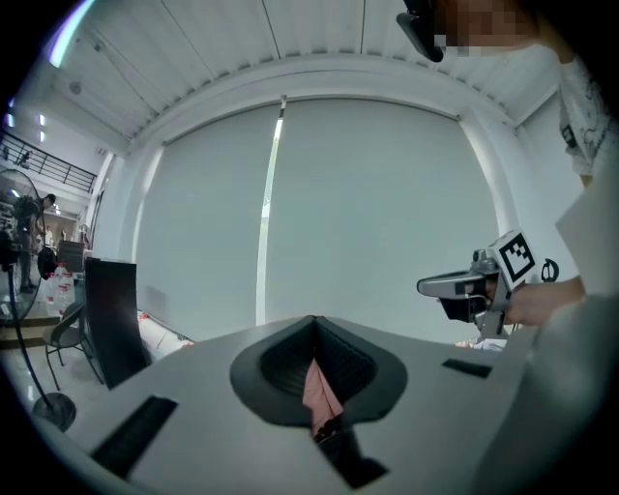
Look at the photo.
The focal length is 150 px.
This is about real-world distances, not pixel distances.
Q: What's the distance between the point at (423, 139) and the point at (372, 128)?
A: 42.5 cm
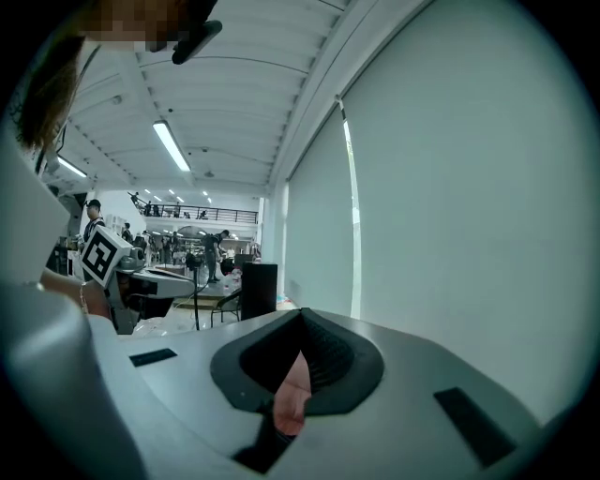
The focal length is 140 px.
Q: What's the distance between the point at (412, 215) and the point at (373, 202)?
A: 25.6 cm
